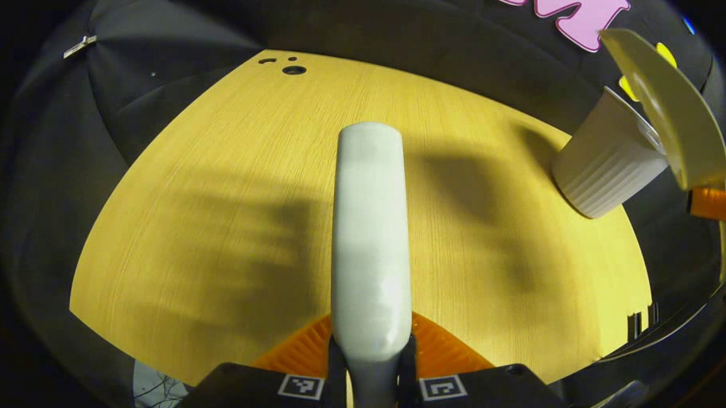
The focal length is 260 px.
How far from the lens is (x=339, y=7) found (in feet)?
1.207

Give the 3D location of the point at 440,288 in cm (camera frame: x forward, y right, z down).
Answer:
(24.5, 8.0, 10.1)

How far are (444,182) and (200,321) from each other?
346mm

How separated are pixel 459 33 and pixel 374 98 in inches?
10.24

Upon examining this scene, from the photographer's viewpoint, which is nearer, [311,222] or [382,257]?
[382,257]

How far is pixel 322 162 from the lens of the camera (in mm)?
316

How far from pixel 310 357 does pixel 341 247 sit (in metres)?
0.059

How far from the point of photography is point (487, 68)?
462mm

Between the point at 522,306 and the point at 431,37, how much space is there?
1.892 ft

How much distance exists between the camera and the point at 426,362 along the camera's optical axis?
8.2 centimetres

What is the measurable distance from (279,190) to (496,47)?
54.9 centimetres

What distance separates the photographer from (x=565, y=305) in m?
0.246

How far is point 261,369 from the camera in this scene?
68mm

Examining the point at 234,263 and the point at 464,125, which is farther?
the point at 464,125

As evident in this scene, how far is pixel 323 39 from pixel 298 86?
18.9 cm

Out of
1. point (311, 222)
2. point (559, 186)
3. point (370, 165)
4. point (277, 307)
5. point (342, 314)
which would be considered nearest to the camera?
point (342, 314)

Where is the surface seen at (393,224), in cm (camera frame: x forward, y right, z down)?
(11.7, 1.4, 1.1)

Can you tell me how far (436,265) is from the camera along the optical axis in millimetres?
260

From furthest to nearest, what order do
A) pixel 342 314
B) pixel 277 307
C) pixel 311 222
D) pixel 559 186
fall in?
pixel 559 186, pixel 311 222, pixel 277 307, pixel 342 314

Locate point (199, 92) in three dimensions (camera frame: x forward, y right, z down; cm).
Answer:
(46.5, -39.6, -30.2)

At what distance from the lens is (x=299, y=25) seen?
1.377 feet

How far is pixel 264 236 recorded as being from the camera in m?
0.242

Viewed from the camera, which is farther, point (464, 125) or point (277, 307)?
point (464, 125)
